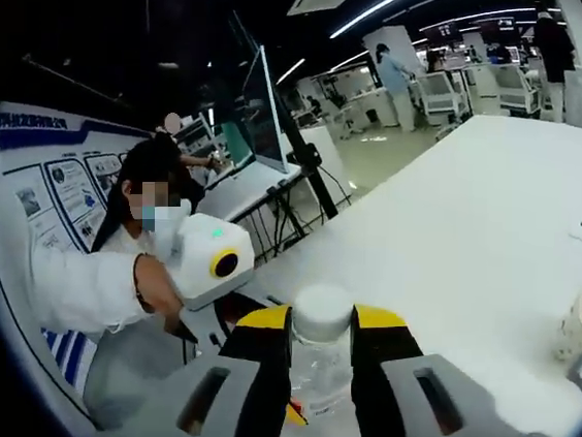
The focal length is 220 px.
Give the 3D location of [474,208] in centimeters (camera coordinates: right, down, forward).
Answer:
(31.8, -1.4, 28.2)

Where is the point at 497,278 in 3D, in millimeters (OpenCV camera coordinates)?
(254, 82, 172)

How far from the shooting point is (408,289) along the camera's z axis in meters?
0.249

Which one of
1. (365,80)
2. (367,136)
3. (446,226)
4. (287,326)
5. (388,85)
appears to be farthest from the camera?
(365,80)

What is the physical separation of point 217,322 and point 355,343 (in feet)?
0.392

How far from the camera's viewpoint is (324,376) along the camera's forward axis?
206 mm

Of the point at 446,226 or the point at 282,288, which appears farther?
the point at 282,288

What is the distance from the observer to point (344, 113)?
4175 mm

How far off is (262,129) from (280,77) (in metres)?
5.308

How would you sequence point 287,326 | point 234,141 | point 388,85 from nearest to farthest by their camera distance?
1. point 287,326
2. point 234,141
3. point 388,85

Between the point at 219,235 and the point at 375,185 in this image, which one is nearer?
the point at 219,235

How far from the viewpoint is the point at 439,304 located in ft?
0.673

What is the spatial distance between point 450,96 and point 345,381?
9.398ft

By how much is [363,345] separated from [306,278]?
0.308m

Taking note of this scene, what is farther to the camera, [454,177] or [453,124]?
[453,124]

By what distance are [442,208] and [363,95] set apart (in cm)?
448.1

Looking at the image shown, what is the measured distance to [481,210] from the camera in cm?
26.8

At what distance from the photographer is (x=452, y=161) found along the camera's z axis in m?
0.426

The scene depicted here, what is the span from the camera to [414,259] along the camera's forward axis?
0.927 feet

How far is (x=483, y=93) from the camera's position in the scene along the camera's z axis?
8.543 ft

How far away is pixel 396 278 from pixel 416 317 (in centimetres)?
7.3

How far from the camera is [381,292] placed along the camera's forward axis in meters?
0.269

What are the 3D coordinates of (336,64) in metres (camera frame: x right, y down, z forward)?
(1.021, -3.769, 4.291)
